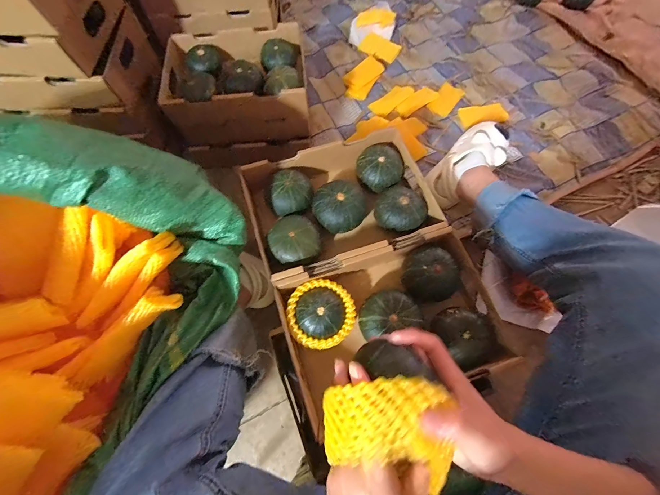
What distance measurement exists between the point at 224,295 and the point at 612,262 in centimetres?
55.8

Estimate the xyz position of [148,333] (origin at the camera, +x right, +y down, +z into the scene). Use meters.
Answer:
(-0.250, 0.118, 0.386)

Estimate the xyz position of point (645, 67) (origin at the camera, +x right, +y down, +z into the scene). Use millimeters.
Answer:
(955, -543, 849)

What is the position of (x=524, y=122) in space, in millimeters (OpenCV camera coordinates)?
(540, -347, 778)

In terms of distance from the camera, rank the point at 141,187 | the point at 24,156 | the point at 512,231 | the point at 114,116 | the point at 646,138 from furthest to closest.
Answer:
the point at 646,138, the point at 114,116, the point at 512,231, the point at 141,187, the point at 24,156

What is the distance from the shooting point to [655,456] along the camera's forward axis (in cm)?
28.7

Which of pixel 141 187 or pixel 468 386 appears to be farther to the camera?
pixel 141 187

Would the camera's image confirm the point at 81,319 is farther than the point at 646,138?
No

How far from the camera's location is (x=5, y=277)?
331 millimetres

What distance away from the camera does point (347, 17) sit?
956mm

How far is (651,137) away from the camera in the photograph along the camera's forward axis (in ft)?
2.490

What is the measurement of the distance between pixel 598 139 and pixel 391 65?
617 millimetres

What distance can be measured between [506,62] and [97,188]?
3.566ft

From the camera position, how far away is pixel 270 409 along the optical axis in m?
0.559

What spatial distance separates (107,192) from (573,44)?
130.1cm

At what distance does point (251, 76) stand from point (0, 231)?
1.590ft

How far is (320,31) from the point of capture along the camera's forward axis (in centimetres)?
92.6

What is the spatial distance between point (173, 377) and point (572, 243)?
587 mm

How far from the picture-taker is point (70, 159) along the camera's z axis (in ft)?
0.866

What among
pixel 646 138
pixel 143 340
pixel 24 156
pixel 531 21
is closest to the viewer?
pixel 24 156

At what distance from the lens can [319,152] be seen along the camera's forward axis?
1.738ft

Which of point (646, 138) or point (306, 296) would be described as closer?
point (306, 296)

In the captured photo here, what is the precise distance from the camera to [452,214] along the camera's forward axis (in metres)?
0.695
